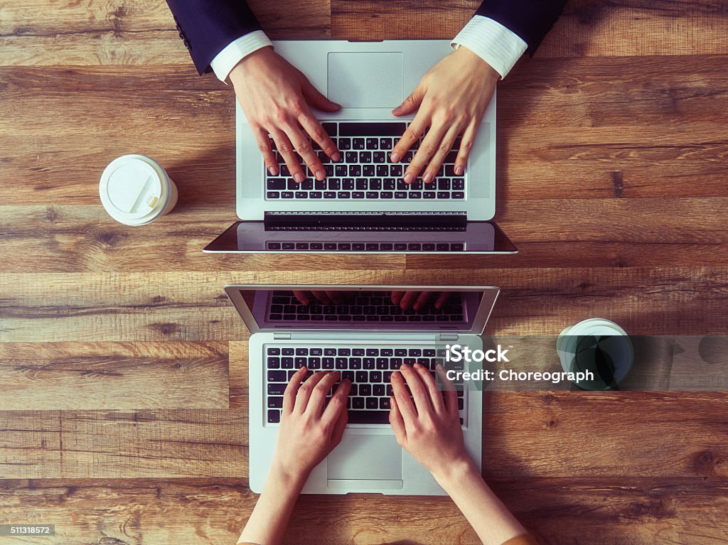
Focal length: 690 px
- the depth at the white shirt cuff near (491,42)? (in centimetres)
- 89.1 centimeters
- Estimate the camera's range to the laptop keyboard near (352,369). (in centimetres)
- 95.1 centimeters
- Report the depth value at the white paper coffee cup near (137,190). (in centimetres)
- 89.8 centimeters
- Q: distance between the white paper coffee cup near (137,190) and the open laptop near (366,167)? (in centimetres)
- 30.3 centimeters
